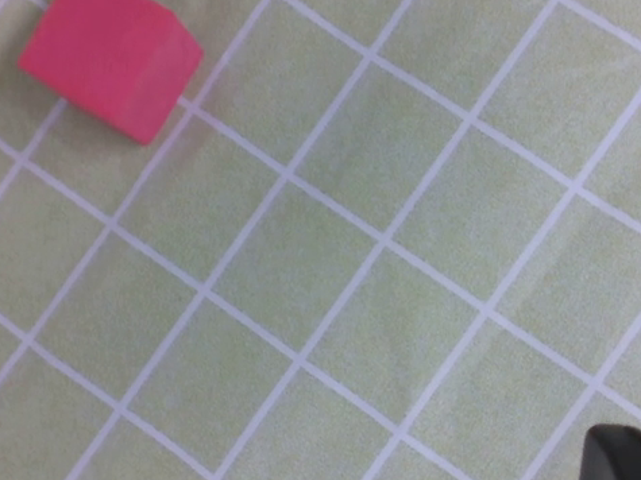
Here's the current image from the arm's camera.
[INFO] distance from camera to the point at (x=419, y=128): 26.4 cm.
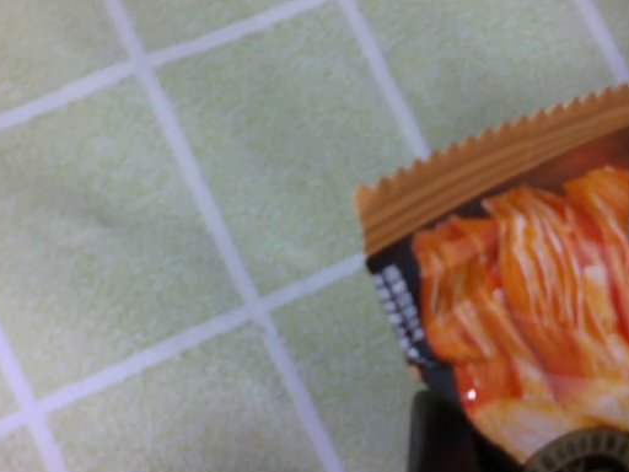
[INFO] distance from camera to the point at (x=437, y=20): 14.6 cm.
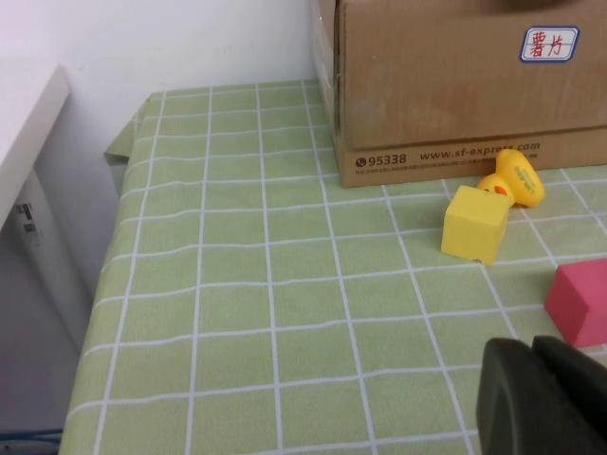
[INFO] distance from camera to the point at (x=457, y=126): 42.3 cm.
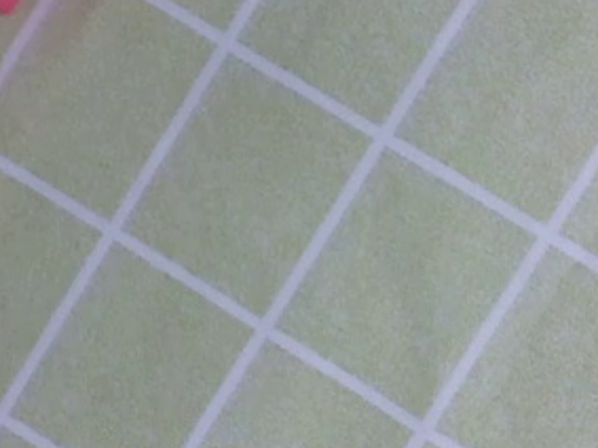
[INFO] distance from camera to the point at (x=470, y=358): 26.2 cm.
